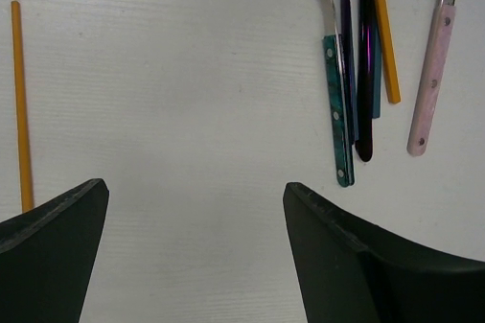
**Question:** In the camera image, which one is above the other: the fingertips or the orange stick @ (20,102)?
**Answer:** The orange stick @ (20,102).

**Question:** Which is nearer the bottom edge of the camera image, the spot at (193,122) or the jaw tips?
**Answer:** The jaw tips.

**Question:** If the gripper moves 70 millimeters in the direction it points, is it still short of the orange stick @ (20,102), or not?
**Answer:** Yes.

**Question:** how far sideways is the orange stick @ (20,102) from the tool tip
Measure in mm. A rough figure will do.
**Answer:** Left 117 millimeters.

